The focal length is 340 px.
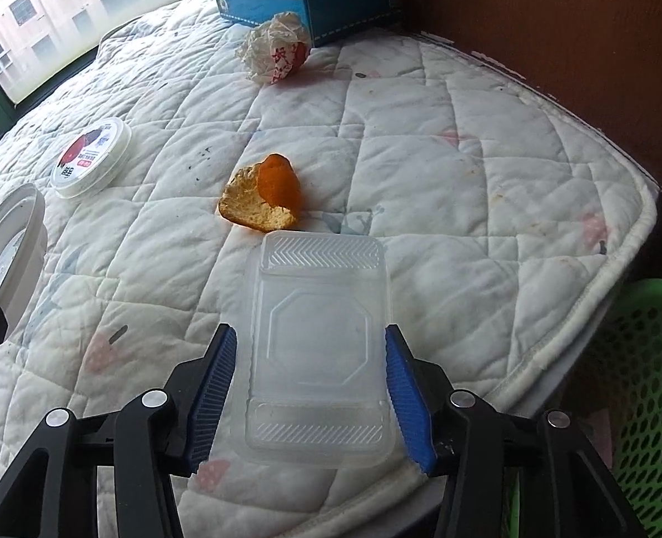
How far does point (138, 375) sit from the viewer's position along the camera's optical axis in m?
0.15

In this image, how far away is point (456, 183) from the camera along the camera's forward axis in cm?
18.1

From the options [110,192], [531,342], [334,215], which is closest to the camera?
[531,342]

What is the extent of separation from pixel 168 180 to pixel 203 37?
27.8 centimetres

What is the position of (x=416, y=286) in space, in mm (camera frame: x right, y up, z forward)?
(40, -8, 155)

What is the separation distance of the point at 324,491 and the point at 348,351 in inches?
2.65

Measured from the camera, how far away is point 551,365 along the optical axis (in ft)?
0.43

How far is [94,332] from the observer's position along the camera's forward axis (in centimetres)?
16.6

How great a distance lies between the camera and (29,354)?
16.4 cm

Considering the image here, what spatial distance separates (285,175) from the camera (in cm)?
17.3

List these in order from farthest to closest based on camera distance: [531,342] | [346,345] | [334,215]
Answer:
[334,215]
[531,342]
[346,345]

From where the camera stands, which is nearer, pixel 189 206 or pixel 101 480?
pixel 101 480

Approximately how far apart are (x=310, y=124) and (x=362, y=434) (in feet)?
0.65

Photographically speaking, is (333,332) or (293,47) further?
(293,47)

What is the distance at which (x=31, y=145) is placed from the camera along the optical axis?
0.31 meters

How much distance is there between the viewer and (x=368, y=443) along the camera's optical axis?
93 millimetres

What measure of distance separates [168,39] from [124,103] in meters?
0.17

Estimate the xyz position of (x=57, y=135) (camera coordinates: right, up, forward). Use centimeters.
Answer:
(-34.2, 16.3, 30.4)

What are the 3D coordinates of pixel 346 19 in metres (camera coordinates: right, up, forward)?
(0.019, 0.239, 0.266)

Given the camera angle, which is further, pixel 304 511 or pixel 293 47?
pixel 293 47

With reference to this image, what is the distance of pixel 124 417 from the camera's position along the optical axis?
0.211 feet

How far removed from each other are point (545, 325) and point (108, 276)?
0.807 feet

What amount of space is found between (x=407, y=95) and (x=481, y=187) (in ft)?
0.32
